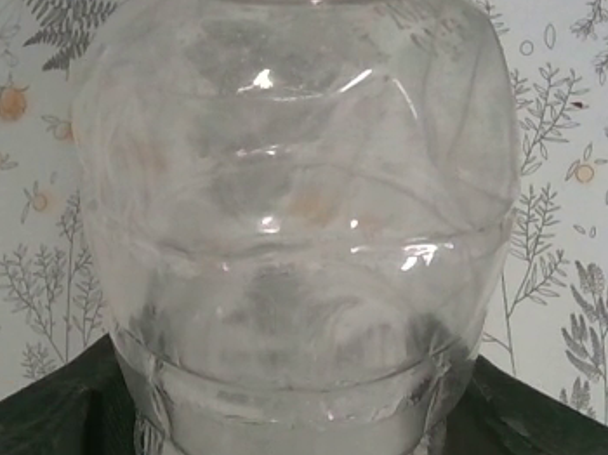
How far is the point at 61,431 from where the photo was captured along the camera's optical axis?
3.28 inches

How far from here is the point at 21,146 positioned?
1.165ft

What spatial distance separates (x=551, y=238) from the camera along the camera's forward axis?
29.8 cm

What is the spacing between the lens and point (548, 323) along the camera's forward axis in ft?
0.963

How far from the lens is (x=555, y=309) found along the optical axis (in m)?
0.294

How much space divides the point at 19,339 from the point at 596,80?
302mm

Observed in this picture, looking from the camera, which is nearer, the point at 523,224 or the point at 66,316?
the point at 523,224

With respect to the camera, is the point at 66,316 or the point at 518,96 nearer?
the point at 518,96

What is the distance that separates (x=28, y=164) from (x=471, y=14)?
9.19 inches

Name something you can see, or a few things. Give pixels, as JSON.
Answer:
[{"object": "clear bottle", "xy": [289, 224]}]

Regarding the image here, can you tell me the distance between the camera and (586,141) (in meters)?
0.301

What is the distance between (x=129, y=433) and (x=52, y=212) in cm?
25.7

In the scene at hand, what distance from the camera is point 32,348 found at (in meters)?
0.338

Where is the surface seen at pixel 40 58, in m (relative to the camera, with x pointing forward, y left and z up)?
(0.361, 0.141, 0.091)

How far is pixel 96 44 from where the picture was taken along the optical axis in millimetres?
350

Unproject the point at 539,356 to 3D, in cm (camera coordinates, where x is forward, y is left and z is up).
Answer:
(29.2, -10.0, -5.5)
